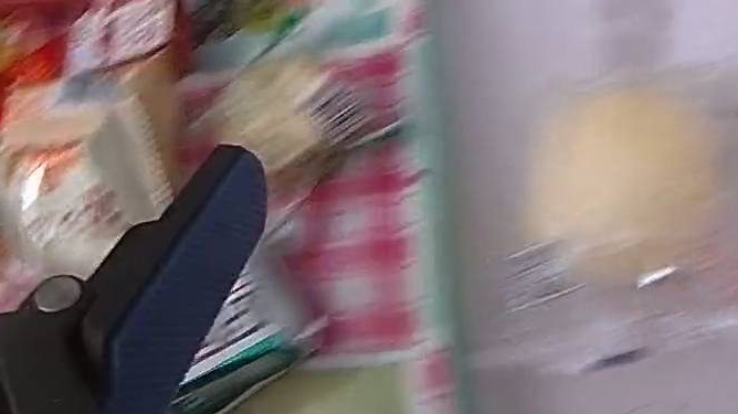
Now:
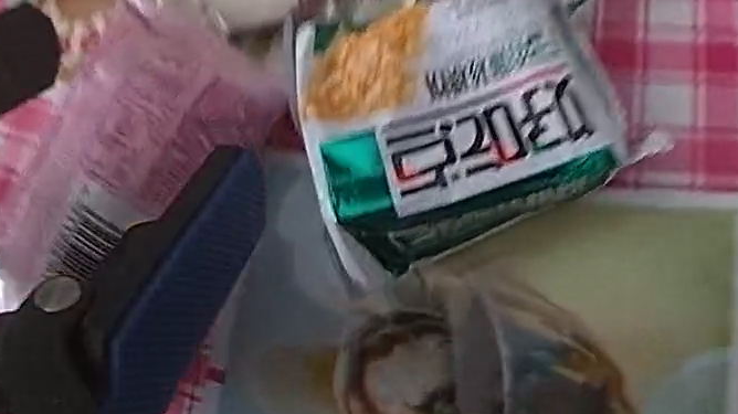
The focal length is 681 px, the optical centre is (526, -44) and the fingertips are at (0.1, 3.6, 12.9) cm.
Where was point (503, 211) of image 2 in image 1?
[232, 382]
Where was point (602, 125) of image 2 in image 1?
[272, 320]
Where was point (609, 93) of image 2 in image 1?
[288, 293]
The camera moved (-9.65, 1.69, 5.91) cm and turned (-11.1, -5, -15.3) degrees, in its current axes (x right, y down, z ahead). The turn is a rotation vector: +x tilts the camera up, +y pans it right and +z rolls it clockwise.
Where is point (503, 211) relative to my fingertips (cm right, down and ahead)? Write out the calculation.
Same point in image 1: (232, 382)
Lens distortion: too large to triangulate
Depth ≈ 13.2 cm
Right of the camera ≈ -0.5 cm
Down from the camera ≈ 5.2 cm
From the fingertips = (right, down, depth) - fingertips = (-0.5, 5.2, 13.2) - (0.1, 3.6, 12.9) = (-0.6, 1.6, 0.3) cm
If I closed now, would that point be between the fingertips? maybe
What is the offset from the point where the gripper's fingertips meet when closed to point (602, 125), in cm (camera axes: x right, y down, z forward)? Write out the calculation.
Same point in image 1: (272, 320)
Lens distortion: too large to triangulate
Depth ≈ 13.4 cm
Right of the camera = (x - centre x) × depth / focal length = (602 - 526) × 13.4 / 681 = 1.5 cm
Down from the camera = (y - centre y) × depth / focal length = (125 - (-44)) × 13.4 / 681 = 3.3 cm
From the fingertips = (right, down, depth) - fingertips = (1.5, 3.3, 13.4) - (0.1, 3.6, 12.9) = (1.4, -0.3, 0.5) cm
If I closed now, would that point be between the fingertips? maybe
